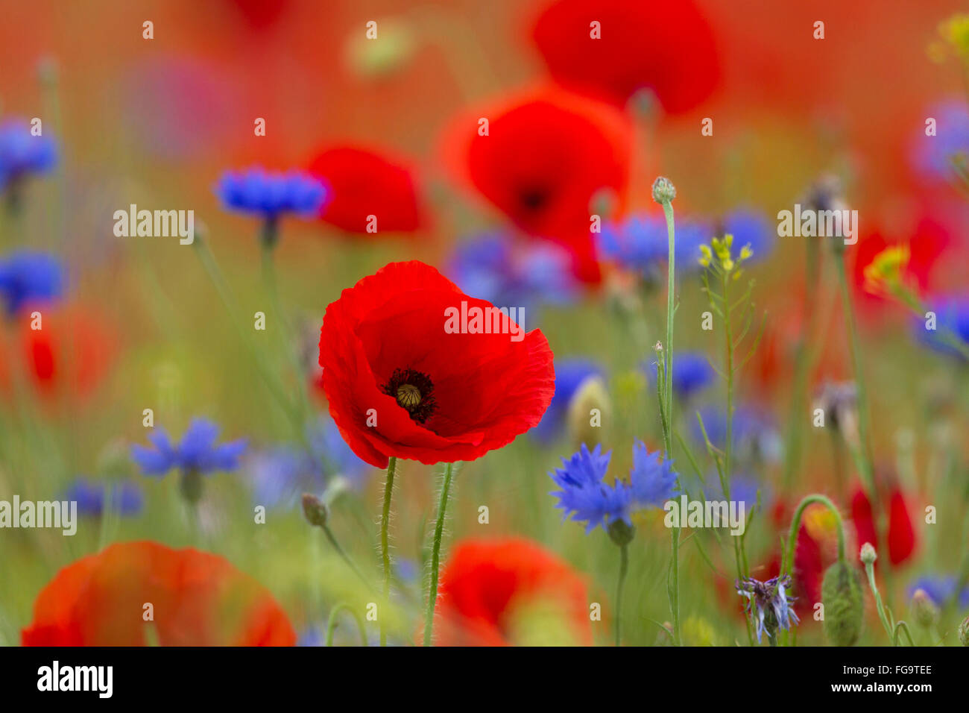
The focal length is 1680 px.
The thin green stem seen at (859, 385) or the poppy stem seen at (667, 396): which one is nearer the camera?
poppy stem
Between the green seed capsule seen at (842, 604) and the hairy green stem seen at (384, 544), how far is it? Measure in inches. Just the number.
5.0
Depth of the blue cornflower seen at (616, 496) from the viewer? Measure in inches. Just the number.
18.1
